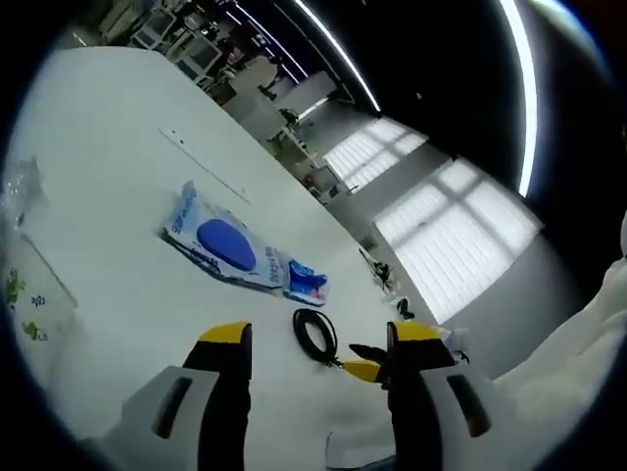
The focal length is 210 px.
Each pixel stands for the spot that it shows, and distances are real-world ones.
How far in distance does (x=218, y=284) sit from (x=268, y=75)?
2.638 metres

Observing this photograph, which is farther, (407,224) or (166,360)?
(407,224)

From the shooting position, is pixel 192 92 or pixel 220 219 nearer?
pixel 220 219

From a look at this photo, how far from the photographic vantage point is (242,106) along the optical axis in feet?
4.090

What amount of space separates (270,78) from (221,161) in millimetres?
2293

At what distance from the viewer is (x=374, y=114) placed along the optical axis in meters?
4.336

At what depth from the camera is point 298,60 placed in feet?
13.969

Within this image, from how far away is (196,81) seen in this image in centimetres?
153.9

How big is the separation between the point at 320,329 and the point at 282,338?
0.118 m

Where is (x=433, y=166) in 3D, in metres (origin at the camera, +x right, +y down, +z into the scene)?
(1.734, -1.012, 2.700)

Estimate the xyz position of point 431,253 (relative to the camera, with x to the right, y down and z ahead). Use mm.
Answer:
(1300, 244, 2151)

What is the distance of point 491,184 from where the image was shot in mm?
1981

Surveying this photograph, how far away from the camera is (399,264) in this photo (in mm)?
2321

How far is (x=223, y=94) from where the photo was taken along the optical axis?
2.028m

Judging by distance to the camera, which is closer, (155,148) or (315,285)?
(155,148)

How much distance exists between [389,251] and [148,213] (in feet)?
8.350

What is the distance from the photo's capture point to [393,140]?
3.486 meters

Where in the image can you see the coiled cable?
[315,336]
